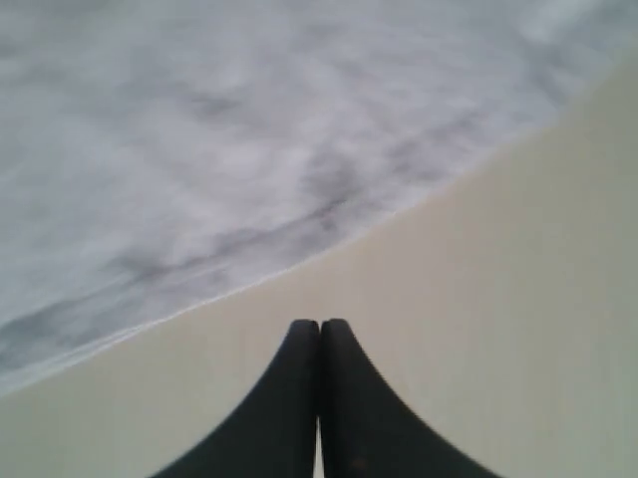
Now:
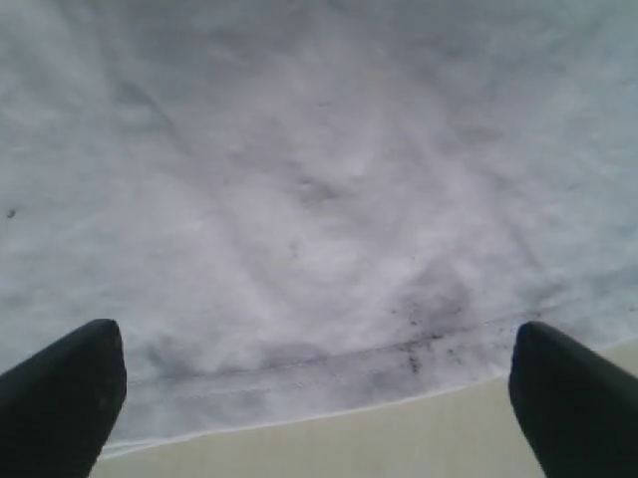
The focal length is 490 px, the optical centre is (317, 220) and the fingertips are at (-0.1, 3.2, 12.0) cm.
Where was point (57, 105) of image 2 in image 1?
out of view
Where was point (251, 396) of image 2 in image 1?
[218, 274]
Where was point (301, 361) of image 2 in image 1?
[246, 241]
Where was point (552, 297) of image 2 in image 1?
[411, 153]
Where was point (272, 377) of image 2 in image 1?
[229, 257]
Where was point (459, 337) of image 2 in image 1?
[354, 197]
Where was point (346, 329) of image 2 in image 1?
[272, 210]
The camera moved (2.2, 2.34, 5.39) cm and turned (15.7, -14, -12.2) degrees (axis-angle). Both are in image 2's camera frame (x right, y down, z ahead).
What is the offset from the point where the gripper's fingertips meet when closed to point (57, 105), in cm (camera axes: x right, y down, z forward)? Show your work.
Same point in image 1: out of view, so can't triangulate
Depth by eye ≈ 19.2 cm
Right of the camera = (x - centre x) · depth / focal length = (57 - 317) · 19.2 / 490 = -10.2 cm
Down from the camera = (y - centre y) · depth / focal length = (105 - 220) · 19.2 / 490 = -4.5 cm
From the fingertips = (right, down, depth) - fingertips = (-10.2, -4.5, 19.2) - (-0.1, 3.2, 12.0) = (-10.1, -7.7, 7.2) cm
Between the fingers? no
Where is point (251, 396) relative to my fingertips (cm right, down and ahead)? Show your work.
Same point in image 1: (218, 274)
Lens distortion: small
Corrected for the turn = (218, 274) rotated by (-15.7, 14, 12.2) degrees = (312, 404)
Parallax in x = 312 - 251 = 61 px
Pixels from centre = 312 - 317 = -5 px
Depth = (focal length · move right - pixels from centre · move ahead) / parallax = (490 · 2.2 - (-5) · 5.39) / 61 = (1078 - (-26.95)) / 61 = 1104.95 / 61 = 18.1 cm
Right of the camera = (x - centre x) · depth / focal length = (251 - 317) · 18.1 / 490 = -2.4 cm
Down from the camera = (y - centre y) · depth / focal length = (396 - 220) · 18.1 / 490 = 6.5 cm
From the fingertips = (right, down, depth) - fingertips = (-2.4, 6.5, 18.1) - (-0.1, 3.2, 12.0) = (-2.3, 3.3, 6.1) cm
Between the fingers? no
